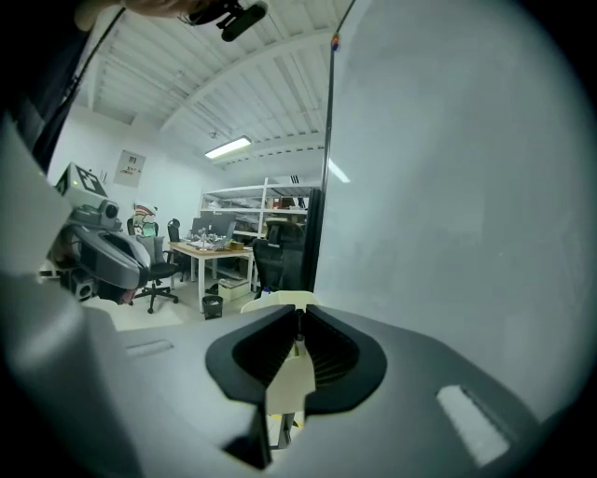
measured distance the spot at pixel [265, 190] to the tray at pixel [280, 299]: 233 cm
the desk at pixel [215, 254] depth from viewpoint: 155 cm
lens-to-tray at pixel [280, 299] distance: 20 cm
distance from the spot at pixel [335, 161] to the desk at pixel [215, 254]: 177 cm
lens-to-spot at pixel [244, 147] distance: 267 cm
